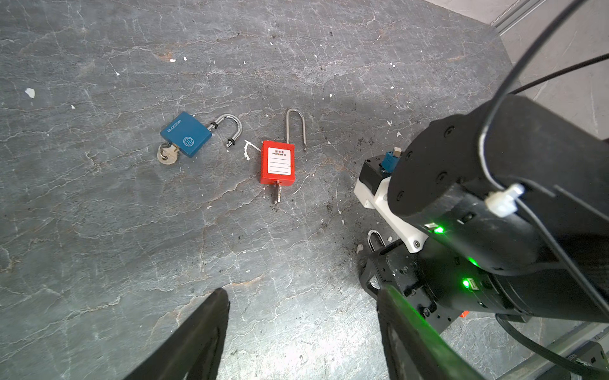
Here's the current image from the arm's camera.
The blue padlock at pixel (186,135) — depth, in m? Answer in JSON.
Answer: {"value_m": 0.23}
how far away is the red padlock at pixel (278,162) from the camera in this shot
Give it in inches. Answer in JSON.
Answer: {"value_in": 10}
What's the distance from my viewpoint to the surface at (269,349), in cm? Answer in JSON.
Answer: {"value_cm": 21}
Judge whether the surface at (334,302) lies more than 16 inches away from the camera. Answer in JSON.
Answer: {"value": false}
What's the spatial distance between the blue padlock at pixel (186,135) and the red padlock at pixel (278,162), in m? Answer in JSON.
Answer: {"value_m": 0.10}
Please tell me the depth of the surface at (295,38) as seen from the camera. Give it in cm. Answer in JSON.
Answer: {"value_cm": 34}
